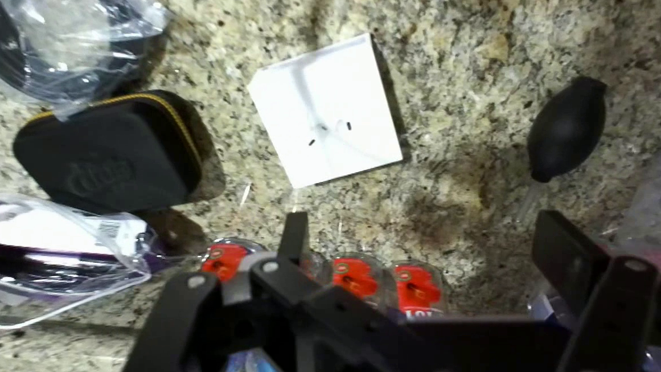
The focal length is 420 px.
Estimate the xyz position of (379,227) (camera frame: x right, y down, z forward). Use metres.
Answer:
(0.053, 0.044, 0.450)

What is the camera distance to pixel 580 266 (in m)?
0.127

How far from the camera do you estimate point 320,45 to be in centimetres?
34.9

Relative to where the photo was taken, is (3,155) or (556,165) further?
(3,155)

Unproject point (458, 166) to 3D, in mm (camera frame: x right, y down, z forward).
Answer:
(125, -20, 405)

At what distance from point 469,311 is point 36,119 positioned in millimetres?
495

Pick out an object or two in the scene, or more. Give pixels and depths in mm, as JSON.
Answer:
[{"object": "smooth oval bulb", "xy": [566, 130], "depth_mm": 329}]

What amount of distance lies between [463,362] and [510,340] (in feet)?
0.063

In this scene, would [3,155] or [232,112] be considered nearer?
[232,112]

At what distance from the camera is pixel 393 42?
1.131 ft

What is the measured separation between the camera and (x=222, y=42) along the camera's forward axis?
1.156 feet

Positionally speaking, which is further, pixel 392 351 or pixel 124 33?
pixel 124 33

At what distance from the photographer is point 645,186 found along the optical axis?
387mm

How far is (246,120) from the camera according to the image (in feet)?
1.279

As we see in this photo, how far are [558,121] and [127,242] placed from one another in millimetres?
396

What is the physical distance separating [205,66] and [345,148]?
0.463ft

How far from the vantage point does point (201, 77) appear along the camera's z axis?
1.213ft

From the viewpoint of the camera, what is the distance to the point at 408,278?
1.471 feet
